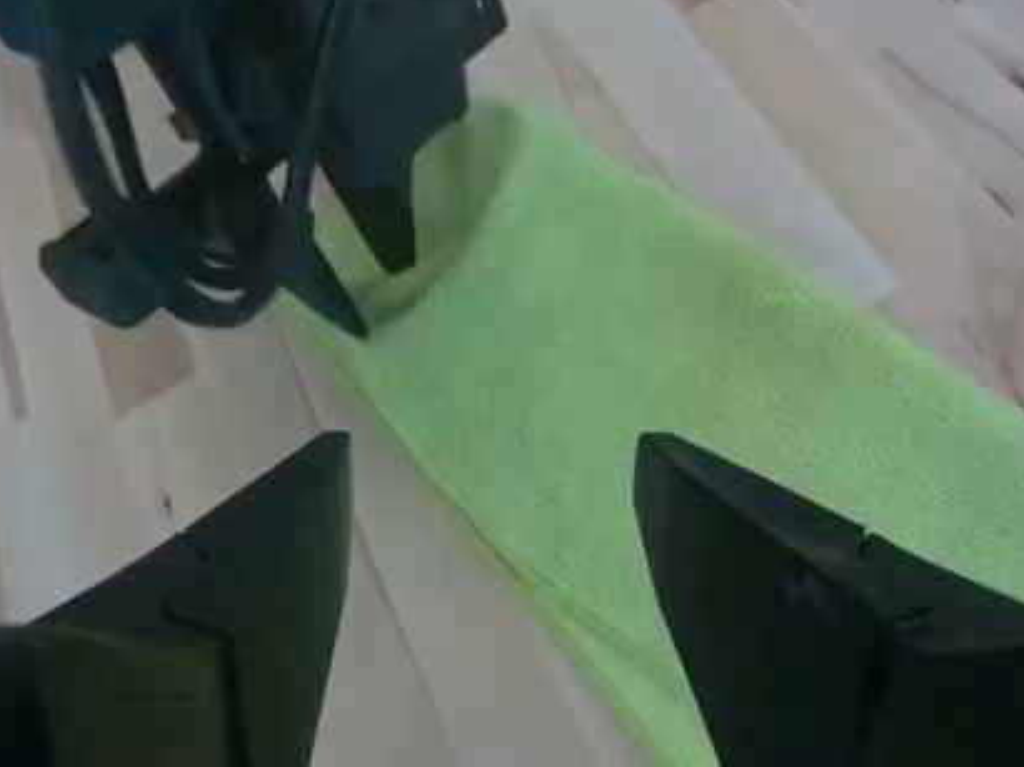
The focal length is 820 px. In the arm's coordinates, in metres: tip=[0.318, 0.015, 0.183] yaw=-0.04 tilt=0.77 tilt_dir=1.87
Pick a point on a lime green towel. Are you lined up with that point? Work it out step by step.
Lime green towel: pixel (590, 321)
Going straight down, the gripper lands at: (621, 565)
Gap right in the image ≈ -0.005 m
Gap up in the image ≈ 0.093 m
Image right, in the arm's axes = (cos(yaw), sin(yaw)) = (cos(-0.04), sin(-0.04)) = (0.999, -0.040)
Image up, in the arm's axes = (-sin(yaw), cos(yaw)) = (0.040, 0.999)
Move = gap right × image right + gap up × image up = -0.005 × (0.999, -0.040) + 0.093 × (0.040, 0.999) = (-0.001, 0.093) m
Target = tip + move = (0.318, 0.015) + (-0.001, 0.093) = (0.317, 0.108) m
Length of the move = √((-0.001)² + 0.093²) = 0.093 m
Lined up (within 0.02 m)? 0.093 ≥ 0.02, so no
